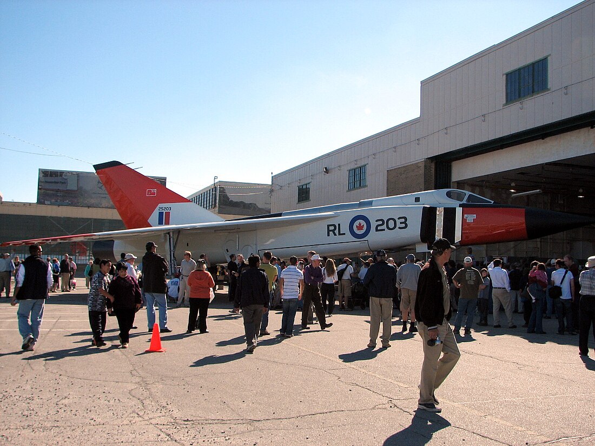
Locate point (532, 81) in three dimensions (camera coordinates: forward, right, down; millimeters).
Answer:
(17938, 9021, -5419)

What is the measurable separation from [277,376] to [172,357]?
193cm

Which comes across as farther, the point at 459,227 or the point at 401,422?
the point at 459,227

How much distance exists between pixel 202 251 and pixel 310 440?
16198 millimetres

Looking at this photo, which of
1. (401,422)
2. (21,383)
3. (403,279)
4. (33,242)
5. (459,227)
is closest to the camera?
(401,422)

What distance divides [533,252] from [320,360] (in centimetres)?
2331

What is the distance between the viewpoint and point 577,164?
2089cm

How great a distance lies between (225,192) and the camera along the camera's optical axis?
170ft

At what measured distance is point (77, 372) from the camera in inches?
236

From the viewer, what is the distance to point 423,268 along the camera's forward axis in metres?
5.08

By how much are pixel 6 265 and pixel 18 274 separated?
1176 centimetres

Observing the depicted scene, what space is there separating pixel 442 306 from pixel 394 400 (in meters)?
1.16

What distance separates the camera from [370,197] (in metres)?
26.8

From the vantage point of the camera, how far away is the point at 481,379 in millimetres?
5988

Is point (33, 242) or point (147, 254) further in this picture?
point (33, 242)

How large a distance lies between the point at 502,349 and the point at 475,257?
55.8 feet

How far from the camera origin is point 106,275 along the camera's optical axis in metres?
8.48

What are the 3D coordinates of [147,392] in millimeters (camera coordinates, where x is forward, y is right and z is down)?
(5098, -1637, 1853)

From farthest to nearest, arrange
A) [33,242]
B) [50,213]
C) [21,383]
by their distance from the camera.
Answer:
[50,213]
[33,242]
[21,383]

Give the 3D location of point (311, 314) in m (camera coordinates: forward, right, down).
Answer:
(11.45, 0.34, 2.24)

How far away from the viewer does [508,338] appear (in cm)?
970

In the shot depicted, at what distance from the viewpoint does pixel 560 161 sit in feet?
59.9

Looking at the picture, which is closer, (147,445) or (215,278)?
(147,445)
